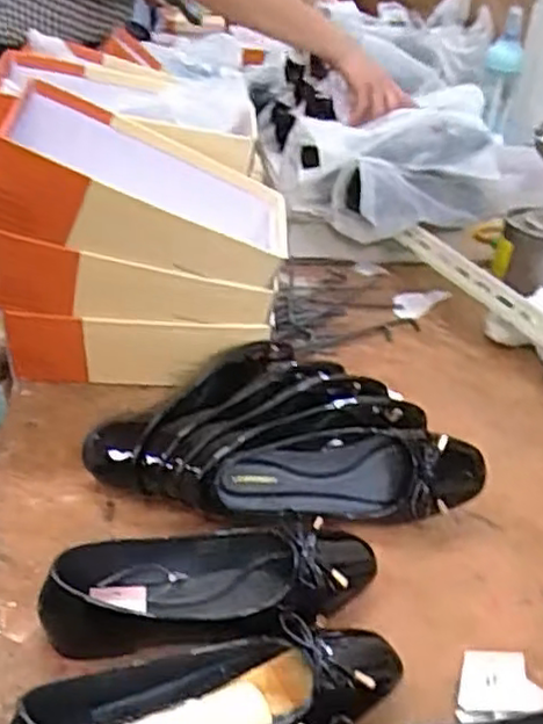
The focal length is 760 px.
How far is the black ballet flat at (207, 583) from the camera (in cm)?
55.8
